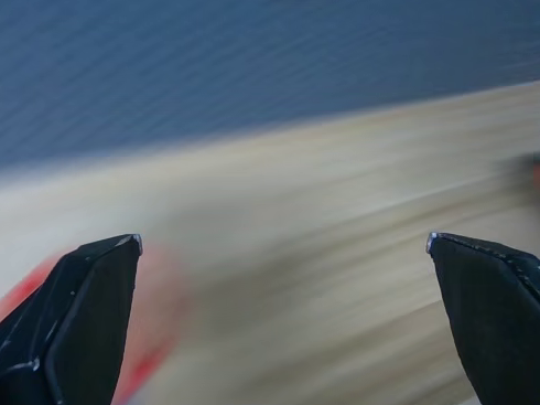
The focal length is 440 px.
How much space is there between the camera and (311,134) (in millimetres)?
340

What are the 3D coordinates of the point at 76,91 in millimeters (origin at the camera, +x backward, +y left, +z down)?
(-271, 123, -71)

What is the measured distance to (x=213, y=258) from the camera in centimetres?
26.1

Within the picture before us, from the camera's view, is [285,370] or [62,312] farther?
[285,370]

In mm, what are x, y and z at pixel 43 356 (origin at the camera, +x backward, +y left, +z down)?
(-59, 32, 22)

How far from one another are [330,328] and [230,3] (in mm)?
200

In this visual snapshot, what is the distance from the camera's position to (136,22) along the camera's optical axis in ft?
0.82

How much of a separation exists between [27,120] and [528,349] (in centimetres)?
29.7

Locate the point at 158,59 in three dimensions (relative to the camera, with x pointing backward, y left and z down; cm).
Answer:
(-27.4, 7.1, -9.1)

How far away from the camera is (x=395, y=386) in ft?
0.77

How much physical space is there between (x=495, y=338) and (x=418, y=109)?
0.32 meters

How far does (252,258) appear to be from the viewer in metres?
0.27

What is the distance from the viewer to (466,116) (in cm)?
38.2

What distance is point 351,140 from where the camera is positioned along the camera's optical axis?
34.3 centimetres

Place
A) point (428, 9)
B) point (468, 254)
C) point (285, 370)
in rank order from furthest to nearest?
point (428, 9), point (285, 370), point (468, 254)

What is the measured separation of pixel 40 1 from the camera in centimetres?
21.9

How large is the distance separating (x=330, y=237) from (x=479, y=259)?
0.649 feet

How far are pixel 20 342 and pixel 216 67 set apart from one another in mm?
260

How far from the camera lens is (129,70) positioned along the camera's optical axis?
0.27m

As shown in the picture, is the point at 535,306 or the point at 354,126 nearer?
the point at 535,306

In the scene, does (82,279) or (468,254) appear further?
(468,254)

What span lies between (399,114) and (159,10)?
212 mm

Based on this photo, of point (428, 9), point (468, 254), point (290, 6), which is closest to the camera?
point (468, 254)
